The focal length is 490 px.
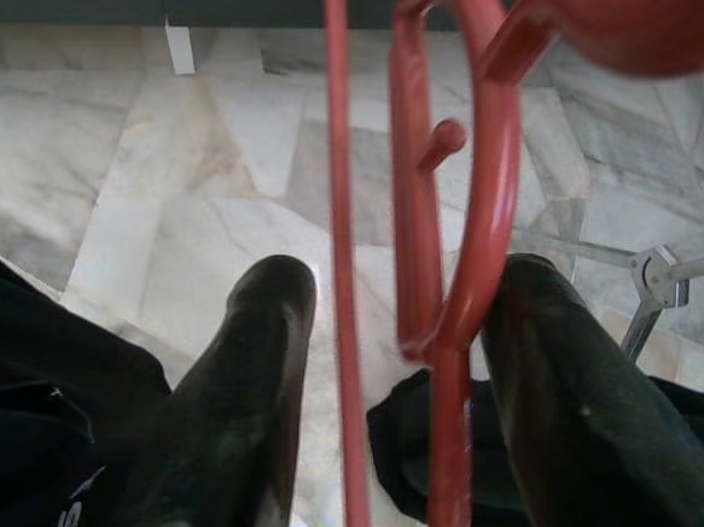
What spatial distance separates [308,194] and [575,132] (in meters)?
0.64

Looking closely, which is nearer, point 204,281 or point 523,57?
point 523,57

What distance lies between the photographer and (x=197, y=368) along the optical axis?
67 mm

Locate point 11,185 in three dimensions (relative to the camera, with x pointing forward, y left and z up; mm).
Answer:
(822, 580, 134)

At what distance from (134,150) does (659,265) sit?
858 millimetres

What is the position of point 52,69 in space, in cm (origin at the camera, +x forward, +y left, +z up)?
(90.5, 56.3, 36.5)

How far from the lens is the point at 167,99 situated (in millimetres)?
922

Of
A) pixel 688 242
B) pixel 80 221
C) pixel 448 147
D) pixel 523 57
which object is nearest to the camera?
pixel 523 57

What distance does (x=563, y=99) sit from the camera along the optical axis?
3.642ft

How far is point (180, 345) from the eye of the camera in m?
0.78

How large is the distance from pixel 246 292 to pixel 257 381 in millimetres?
24

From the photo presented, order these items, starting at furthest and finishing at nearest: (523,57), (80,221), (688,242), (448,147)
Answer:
(688,242)
(80,221)
(448,147)
(523,57)

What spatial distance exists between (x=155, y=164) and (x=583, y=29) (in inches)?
35.84

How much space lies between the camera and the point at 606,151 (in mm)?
1080

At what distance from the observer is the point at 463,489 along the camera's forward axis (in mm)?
84

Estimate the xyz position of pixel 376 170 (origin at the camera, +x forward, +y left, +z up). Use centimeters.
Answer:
(95.5, -4.9, 18.4)

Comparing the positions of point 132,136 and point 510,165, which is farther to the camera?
point 132,136

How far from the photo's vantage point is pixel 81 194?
0.83 meters

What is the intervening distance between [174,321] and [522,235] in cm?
67.3

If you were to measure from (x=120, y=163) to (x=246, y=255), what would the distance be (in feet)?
0.94

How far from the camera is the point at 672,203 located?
3.493ft

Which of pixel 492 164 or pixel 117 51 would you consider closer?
pixel 492 164

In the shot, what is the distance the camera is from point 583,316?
0.07 metres
